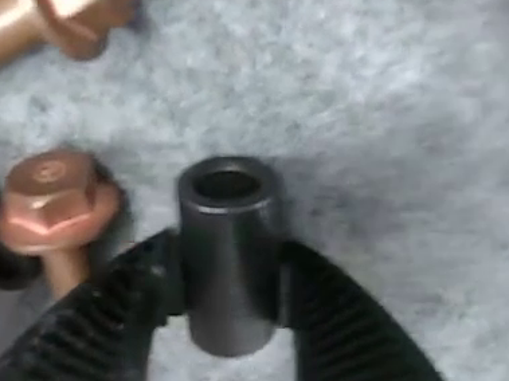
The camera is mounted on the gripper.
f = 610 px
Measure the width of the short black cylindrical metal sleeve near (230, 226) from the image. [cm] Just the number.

1.8

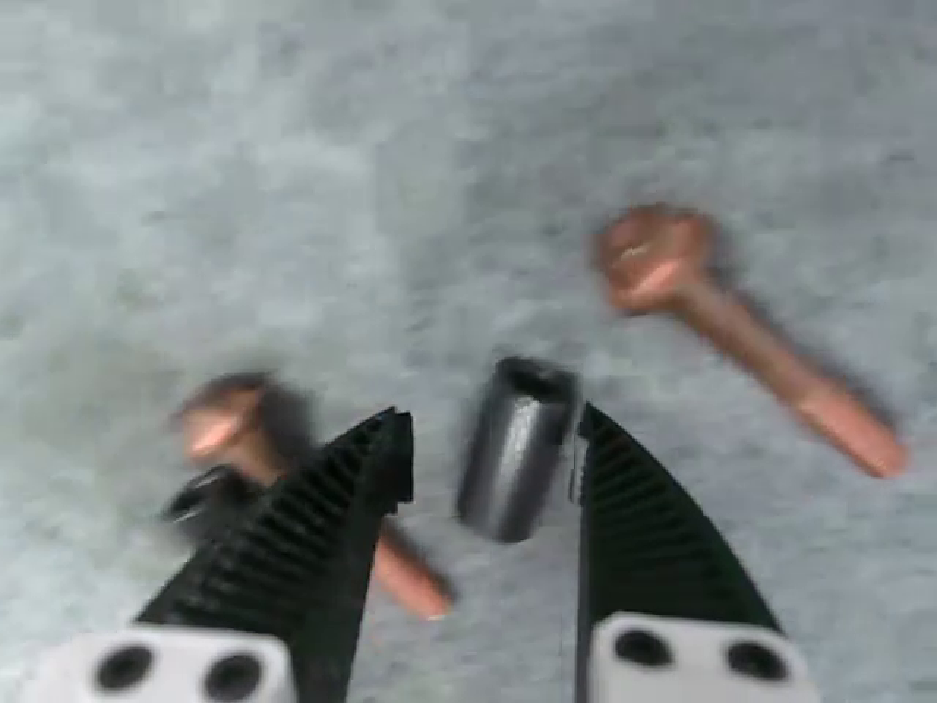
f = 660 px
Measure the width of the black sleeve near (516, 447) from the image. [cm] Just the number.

1.7

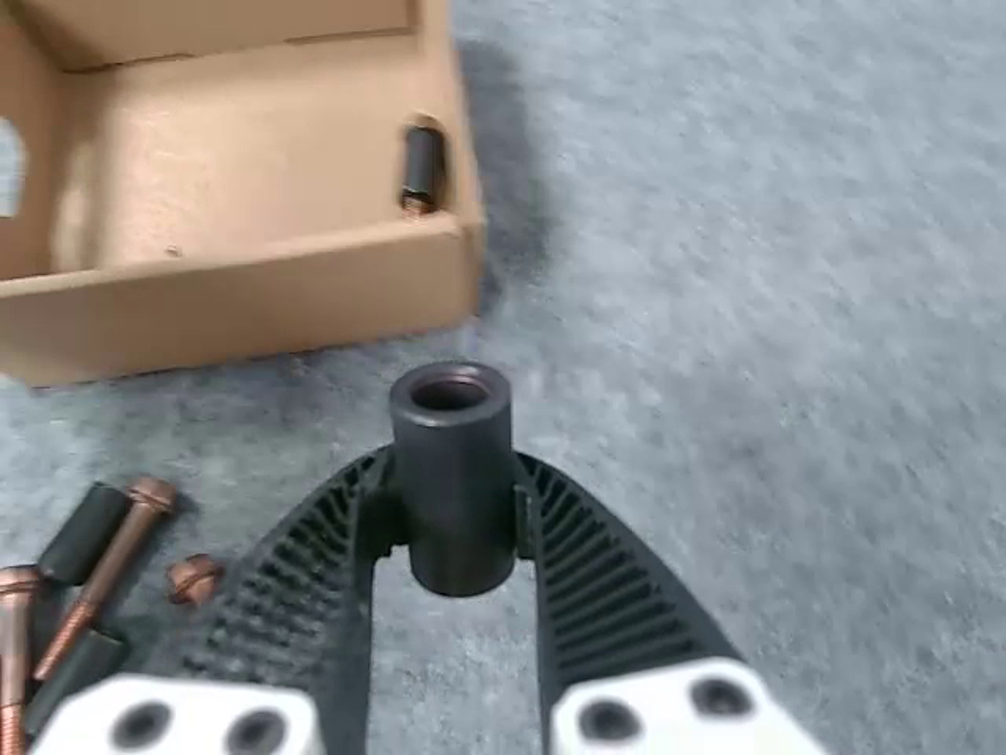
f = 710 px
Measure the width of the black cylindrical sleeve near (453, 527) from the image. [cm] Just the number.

2.0

